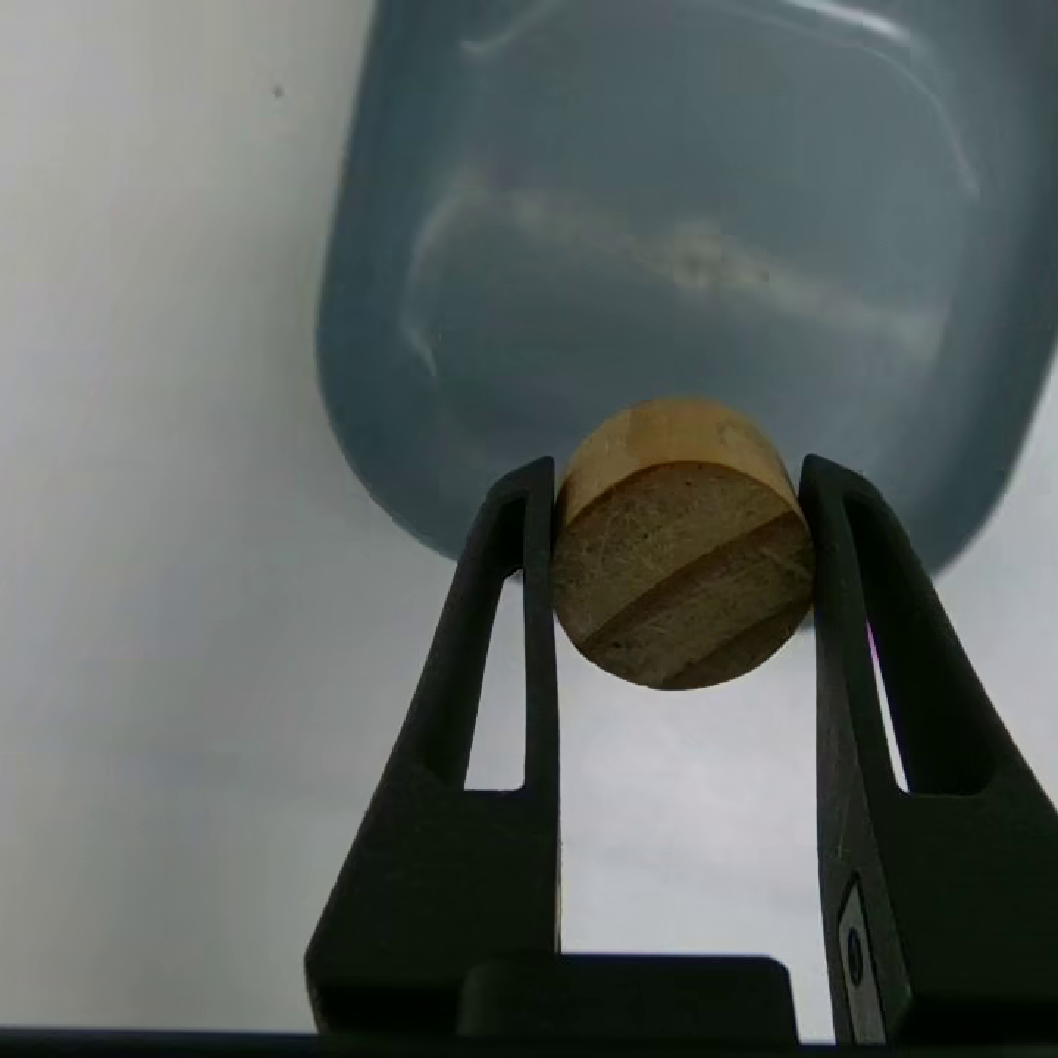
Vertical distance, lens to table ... 20.3 cm
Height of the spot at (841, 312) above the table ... 0.0 cm
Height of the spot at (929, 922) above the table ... 14.3 cm
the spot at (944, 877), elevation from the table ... 14.0 cm
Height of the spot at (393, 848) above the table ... 13.4 cm
